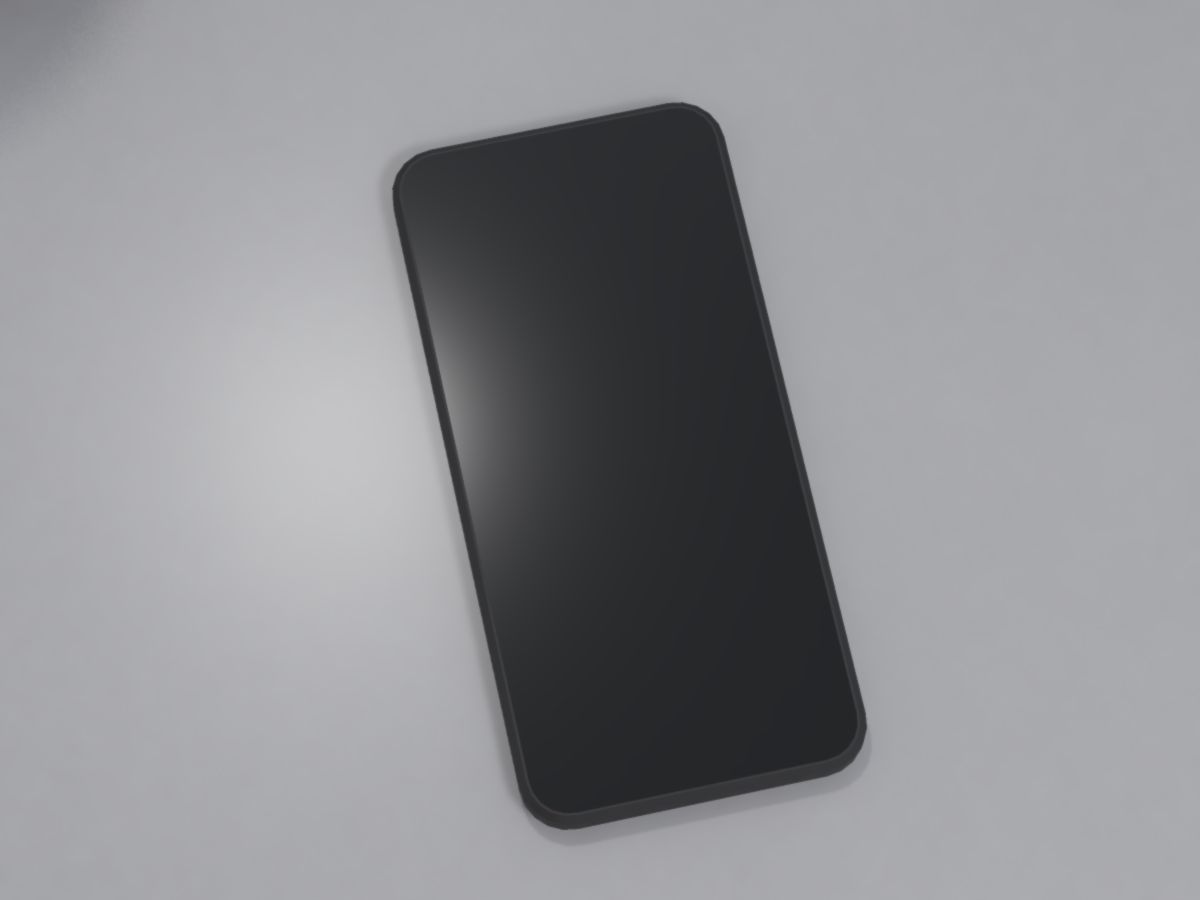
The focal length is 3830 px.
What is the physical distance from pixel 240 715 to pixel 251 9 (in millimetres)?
154

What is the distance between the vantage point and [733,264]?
790 mm

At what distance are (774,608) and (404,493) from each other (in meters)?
0.08

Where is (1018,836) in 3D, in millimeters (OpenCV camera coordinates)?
(83, 77, 763)

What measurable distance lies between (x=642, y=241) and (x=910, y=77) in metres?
0.07

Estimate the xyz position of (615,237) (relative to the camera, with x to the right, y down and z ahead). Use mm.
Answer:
(3, -44, 791)

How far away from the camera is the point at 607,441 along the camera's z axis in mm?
778

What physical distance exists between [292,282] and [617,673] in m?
0.11

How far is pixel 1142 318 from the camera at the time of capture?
79.6cm

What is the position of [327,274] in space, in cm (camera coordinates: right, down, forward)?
(-5.7, -3.6, 79.6)

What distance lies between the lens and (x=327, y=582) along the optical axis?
2.547 feet

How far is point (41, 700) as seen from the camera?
76.8 centimetres

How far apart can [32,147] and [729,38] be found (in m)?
0.15

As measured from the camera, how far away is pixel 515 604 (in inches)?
30.19

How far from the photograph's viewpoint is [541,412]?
2.556 feet

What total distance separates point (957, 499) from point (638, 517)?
0.07 metres

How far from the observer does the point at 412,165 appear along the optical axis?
79.5 cm

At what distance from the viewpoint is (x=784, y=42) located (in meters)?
0.81
